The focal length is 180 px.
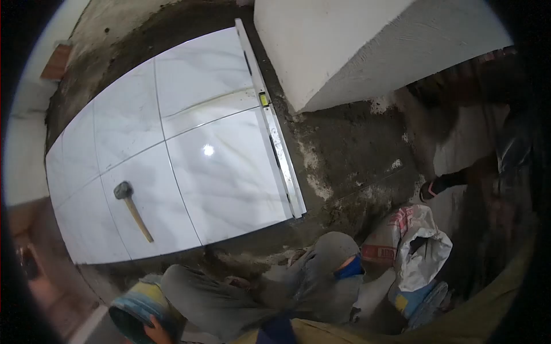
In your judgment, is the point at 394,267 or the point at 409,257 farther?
the point at 409,257

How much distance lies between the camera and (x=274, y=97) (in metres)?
0.581

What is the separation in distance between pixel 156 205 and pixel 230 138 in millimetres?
377

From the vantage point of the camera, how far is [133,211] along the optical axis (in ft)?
1.682

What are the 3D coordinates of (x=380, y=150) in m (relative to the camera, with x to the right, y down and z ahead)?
(0.456, -0.097, 0.662)

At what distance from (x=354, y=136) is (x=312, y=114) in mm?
186

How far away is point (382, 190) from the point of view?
0.677 metres

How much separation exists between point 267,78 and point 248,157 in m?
0.293

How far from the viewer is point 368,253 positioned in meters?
0.617

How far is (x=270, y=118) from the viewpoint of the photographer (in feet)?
1.752

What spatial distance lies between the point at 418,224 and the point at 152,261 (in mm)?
1107

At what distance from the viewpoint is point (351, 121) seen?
62.3 centimetres

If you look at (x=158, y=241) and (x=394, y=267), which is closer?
(x=394, y=267)

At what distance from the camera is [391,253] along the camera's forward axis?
49.8 centimetres

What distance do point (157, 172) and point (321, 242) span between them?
1.907 feet

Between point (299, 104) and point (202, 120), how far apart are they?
32.6cm

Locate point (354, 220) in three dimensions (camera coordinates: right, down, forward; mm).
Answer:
(326, 195, 646)

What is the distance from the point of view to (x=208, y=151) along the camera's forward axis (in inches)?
22.22

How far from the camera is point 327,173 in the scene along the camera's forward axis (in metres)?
0.631

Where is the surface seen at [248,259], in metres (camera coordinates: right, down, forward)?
(-0.097, 0.332, 0.619)
